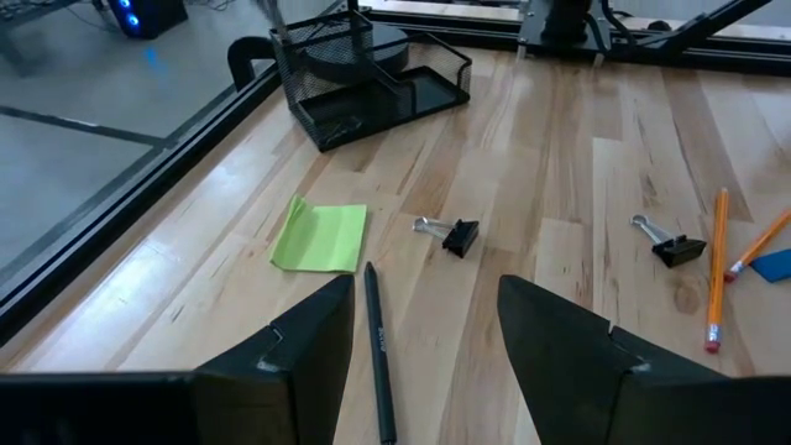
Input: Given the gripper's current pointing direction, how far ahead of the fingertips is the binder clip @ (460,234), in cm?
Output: 22.3 cm
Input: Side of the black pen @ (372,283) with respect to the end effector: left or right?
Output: Left
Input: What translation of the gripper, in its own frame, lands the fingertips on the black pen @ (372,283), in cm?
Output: 3.1 cm to the left, 9.5 cm down, 18.5 cm forward
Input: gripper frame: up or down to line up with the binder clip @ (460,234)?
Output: Down
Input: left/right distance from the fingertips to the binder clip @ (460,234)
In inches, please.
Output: 1.7 in to the right
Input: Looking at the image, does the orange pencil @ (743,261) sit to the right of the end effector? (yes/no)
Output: Yes
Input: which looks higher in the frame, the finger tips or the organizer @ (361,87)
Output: The organizer @ (361,87)
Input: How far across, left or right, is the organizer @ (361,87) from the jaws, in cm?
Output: 5.7 cm to the left
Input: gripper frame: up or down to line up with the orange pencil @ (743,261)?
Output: Down
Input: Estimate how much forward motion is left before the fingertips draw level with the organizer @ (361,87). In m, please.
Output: 0.423 m
